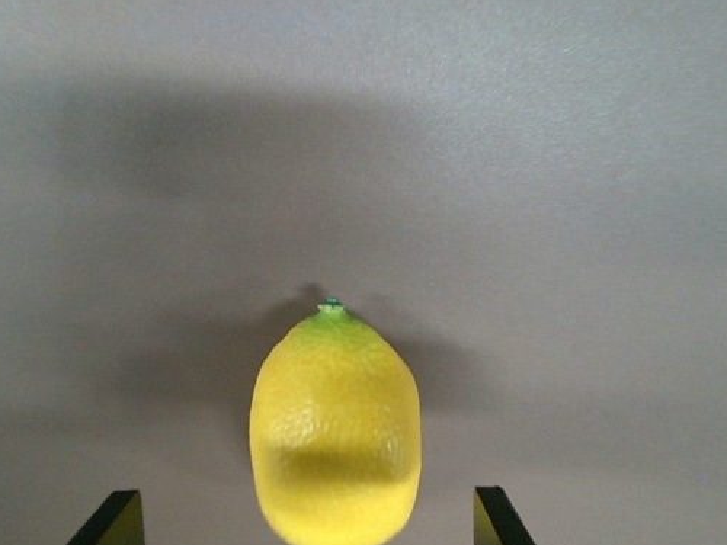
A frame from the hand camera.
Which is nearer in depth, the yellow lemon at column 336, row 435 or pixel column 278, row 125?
The nearer one is the yellow lemon at column 336, row 435.
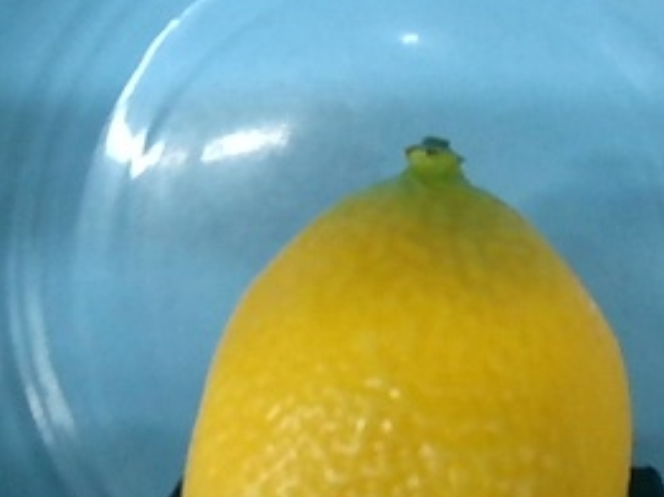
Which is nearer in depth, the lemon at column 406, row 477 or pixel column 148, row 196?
The nearer one is the lemon at column 406, row 477.
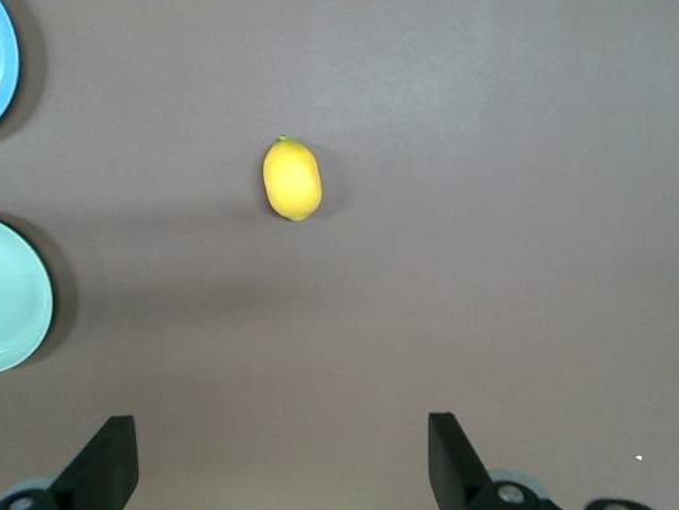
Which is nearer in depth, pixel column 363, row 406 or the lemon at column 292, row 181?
The nearer one is the lemon at column 292, row 181.
